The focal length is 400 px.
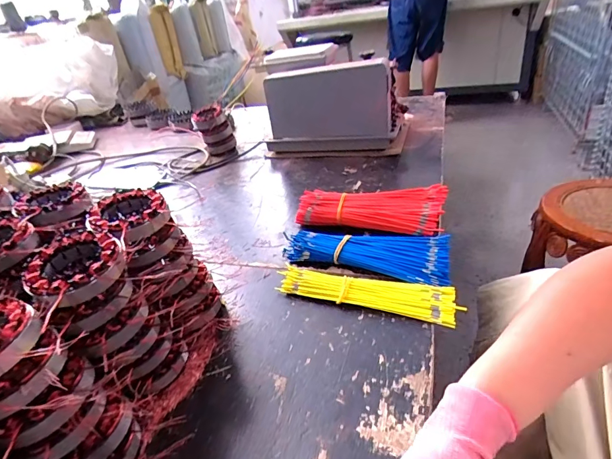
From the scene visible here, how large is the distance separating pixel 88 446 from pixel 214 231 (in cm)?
43.2

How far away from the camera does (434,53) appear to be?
236.3 centimetres

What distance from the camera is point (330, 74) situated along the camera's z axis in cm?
87.7

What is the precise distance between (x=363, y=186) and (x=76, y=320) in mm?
588

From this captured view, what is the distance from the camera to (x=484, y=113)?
253.6 centimetres

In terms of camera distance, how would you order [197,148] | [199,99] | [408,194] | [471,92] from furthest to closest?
[471,92]
[199,99]
[197,148]
[408,194]

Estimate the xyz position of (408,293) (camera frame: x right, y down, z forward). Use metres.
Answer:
(0.135, 0.084, 0.520)

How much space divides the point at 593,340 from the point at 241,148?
0.977 meters

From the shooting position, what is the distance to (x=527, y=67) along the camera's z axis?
244.0 cm

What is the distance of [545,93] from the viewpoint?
7.522 feet

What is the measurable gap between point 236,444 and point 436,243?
0.376 m

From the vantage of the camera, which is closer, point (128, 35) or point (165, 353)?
point (165, 353)

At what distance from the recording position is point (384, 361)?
449 millimetres

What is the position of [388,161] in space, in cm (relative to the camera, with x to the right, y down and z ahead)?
(18.9, -15.6, 90.9)

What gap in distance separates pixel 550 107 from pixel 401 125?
1.739m

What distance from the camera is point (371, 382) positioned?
16.90 inches

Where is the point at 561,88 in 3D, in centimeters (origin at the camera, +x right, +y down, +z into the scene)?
(133.1, -73.7, 205.8)

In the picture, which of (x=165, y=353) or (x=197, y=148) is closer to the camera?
(x=165, y=353)

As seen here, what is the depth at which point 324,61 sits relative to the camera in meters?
0.965

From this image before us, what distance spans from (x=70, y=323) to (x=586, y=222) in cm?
98.8

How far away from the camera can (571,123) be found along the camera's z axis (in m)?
1.830

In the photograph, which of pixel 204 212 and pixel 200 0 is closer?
pixel 204 212

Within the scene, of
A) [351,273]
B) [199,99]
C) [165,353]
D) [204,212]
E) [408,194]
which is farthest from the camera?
[199,99]
